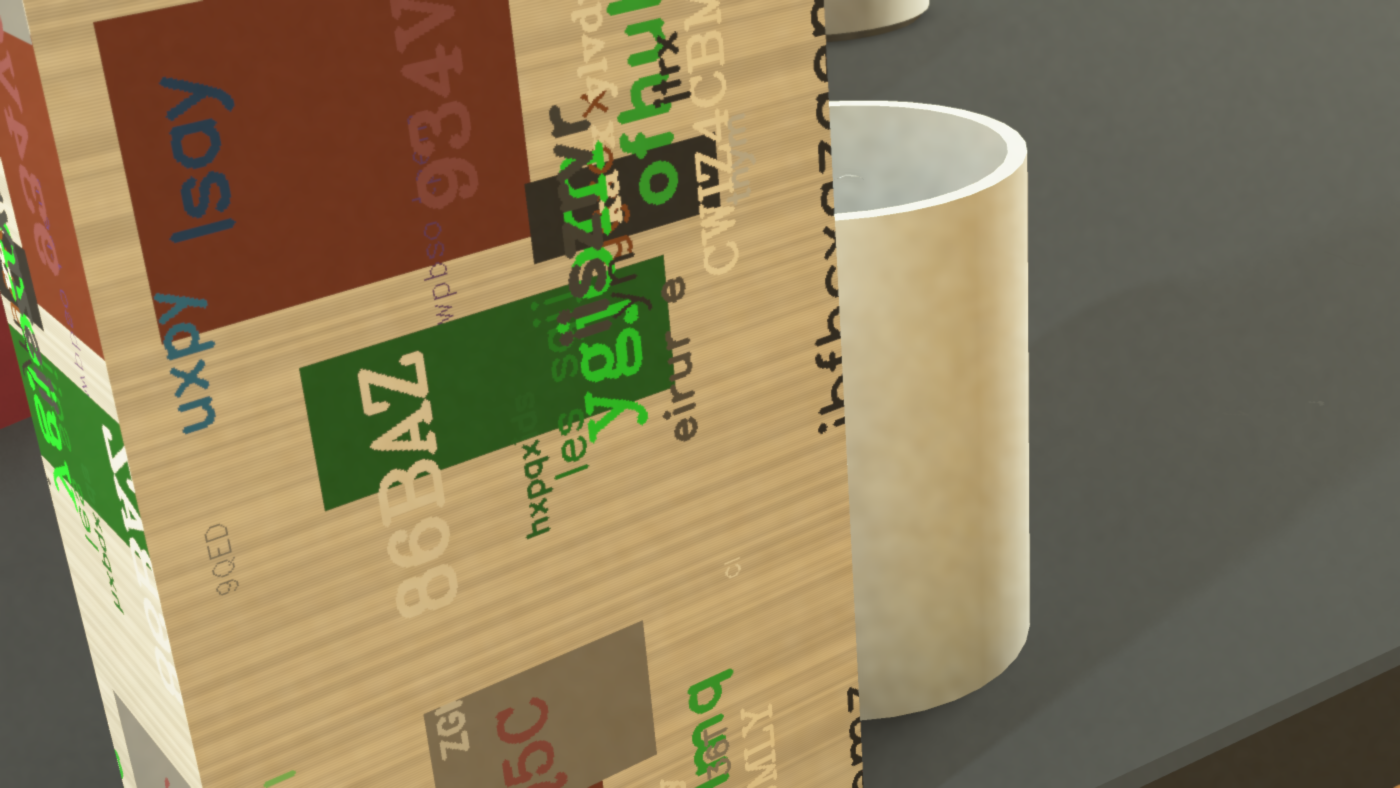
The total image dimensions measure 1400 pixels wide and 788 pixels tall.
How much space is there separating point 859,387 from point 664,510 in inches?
2.26

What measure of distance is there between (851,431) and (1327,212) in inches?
10.97

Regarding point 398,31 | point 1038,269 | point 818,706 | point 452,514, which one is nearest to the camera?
point 398,31

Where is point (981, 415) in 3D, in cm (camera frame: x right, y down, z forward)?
(4.5, 0.3, 29.5)

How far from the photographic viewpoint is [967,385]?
0.29 metres

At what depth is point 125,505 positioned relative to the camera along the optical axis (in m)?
0.20

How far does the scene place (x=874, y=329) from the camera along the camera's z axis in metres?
0.28

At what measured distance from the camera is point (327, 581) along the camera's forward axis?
21.1cm

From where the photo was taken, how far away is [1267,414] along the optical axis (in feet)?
1.32

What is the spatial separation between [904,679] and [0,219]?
0.538 feet

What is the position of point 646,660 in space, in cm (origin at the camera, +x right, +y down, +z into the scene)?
(-0.7, 3.5, 24.3)

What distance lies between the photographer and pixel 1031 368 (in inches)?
17.07

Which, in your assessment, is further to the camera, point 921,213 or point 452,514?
point 921,213

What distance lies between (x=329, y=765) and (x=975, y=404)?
122 mm

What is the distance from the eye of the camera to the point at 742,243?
23.1cm

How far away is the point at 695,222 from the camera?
0.23 meters

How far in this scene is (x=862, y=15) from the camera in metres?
0.73

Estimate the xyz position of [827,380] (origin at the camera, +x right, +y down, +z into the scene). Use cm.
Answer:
(1.7, -0.2, 24.7)

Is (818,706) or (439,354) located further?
(818,706)

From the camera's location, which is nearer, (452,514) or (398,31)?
(398,31)

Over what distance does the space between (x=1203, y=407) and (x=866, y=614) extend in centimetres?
14.0

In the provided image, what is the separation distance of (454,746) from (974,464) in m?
0.11

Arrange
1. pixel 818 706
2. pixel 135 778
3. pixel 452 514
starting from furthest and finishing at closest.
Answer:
pixel 818 706, pixel 135 778, pixel 452 514
